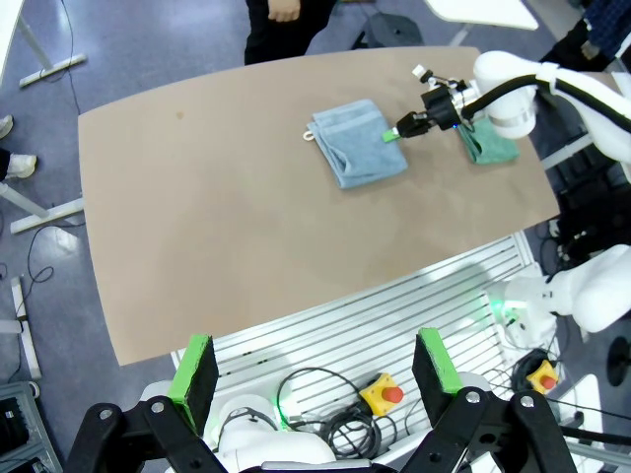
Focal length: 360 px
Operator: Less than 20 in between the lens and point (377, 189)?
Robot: nope
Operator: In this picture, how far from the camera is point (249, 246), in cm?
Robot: Close to 71 cm.
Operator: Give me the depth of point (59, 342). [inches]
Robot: About 52 in from the camera.
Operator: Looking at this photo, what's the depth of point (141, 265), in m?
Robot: I'd estimate 0.67 m.
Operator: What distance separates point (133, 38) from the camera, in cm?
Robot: Roughly 176 cm.
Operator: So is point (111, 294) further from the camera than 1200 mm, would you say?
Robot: nope
